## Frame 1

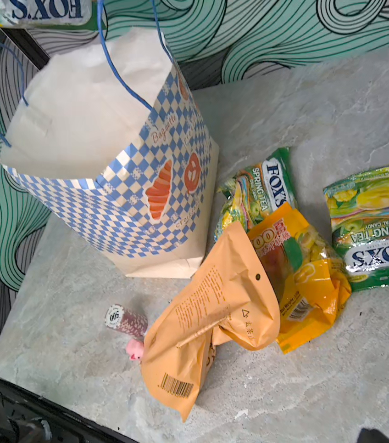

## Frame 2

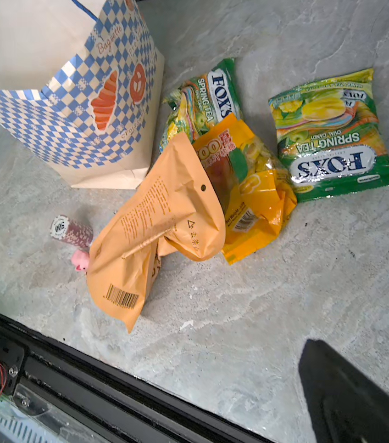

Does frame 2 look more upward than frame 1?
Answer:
No
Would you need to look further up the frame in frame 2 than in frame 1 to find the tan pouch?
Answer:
Yes
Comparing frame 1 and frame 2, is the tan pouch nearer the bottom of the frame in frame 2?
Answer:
No
